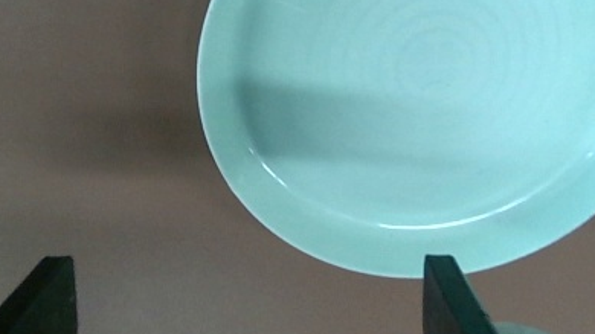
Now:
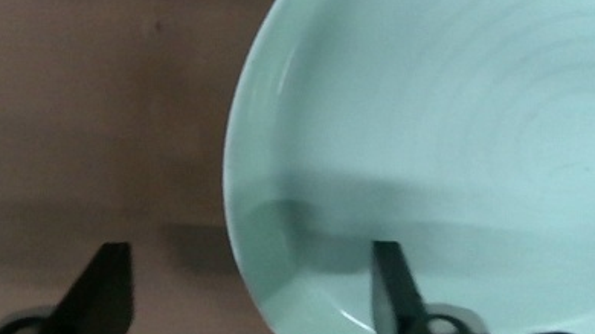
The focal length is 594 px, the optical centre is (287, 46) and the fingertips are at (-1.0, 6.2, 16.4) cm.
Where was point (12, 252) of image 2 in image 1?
[65, 140]
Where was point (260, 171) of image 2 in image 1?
[221, 77]
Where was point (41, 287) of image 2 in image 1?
[84, 166]
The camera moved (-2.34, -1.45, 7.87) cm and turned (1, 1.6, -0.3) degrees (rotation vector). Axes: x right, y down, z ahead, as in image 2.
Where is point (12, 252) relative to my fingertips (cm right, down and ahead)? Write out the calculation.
In image 1: (65, 140)
Lens distortion: small
Without the rotation = (65, 140) rotated by (-1, -1.6, 0.3) degrees = (45, 151)
Parallax in y = 151 - 252 = -101 px
Pixels from centre = 151 - 46 = 105 px
Depth = (focal length × move down - pixels from centre × move ahead) / parallax = (594 × (-1.45) - 105 × 7.87) / (-101) = (-861.3 - 826.35) / (-101) = -1687.65 / (-101) = 16.7 cm
Right of the camera = (x - centre x) × depth / focal length = (12 - 287) × 16.7 / 594 = -7.7 cm
Down from the camera = (y - centre y) × depth / focal length = (252 - 46) × 16.7 / 594 = 5.8 cm
Offset = (right, down, depth) - fingertips = (-7.7, 5.8, 16.7) - (-1.0, 6.2, 16.4) = (-6.7, -0.4, 0.3) cm
Would closing now pinch that exact spot? no
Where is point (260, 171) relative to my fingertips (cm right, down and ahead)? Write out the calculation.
In image 1: (221, 77)
Lens distortion: small
Without the rotation = (221, 77) rotated by (-1, -1.6, 0.3) degrees = (204, 87)
Parallax in y = 87 - 171 = -84 px
Pixels from centre = 87 - 46 = 41 px
Depth = (focal length × move down - pixels from centre × move ahead) / parallax = (594 × (-1.45) - 41 × 7.87) / (-84) = (-861.3 - 322.67) / (-84) = -1183.97 / (-84) = 14.1 cm
Right of the camera = (x - centre x) × depth / focal length = (260 - 287) × 14.1 / 594 = -0.6 cm
Down from the camera = (y - centre y) × depth / focal length = (171 - 46) × 14.1 / 594 = 3.0 cm
Offset = (right, down, depth) - fingertips = (-0.6, 3.0, 14.1) - (-1.0, 6.2, 16.4) = (0.4, -3.2, -2.3) cm
Would closing now pinch that exact spot? no
